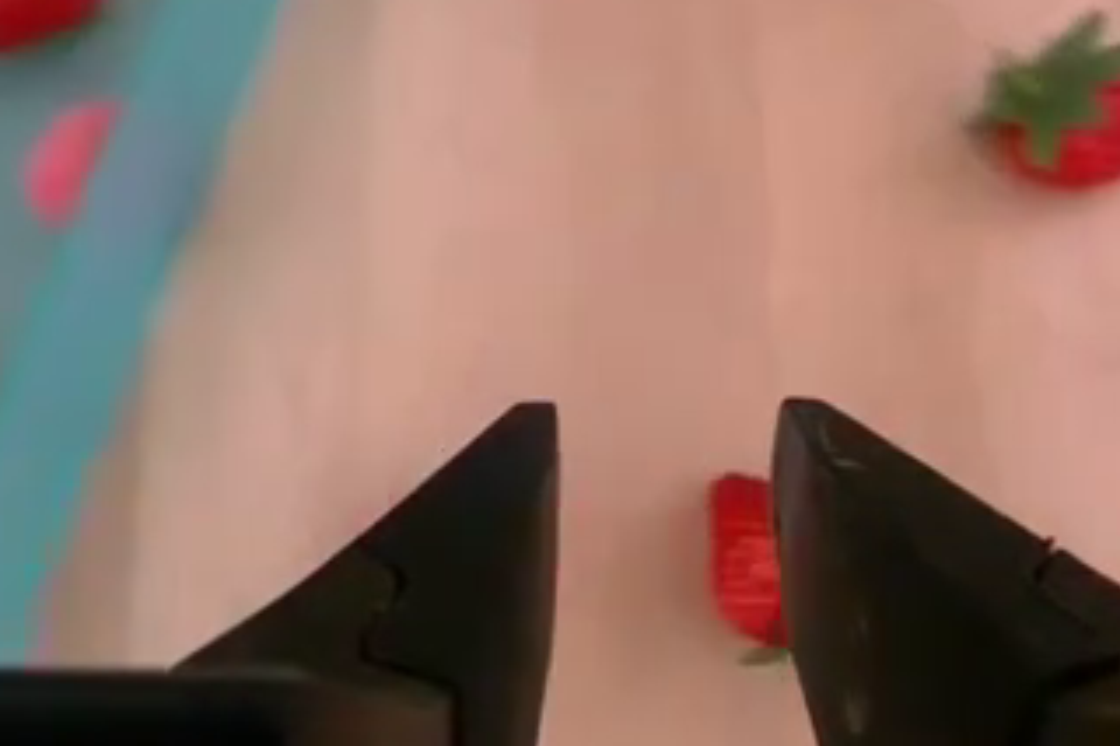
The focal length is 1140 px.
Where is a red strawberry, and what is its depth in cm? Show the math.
Position in the image: (1065, 99)
Edge pixels: (1044, 53), (1116, 181)
Size in the image = √((1116 - 1044)² + (181 - 53)²) = 147 px
Actual size ≈ 3.4 cm
Depth = focal length × actual size / size in the image = 1140 × 3.4 / 147 = 26.4 cm
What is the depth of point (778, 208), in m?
0.271
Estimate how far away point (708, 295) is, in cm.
26.5
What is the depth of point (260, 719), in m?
0.034
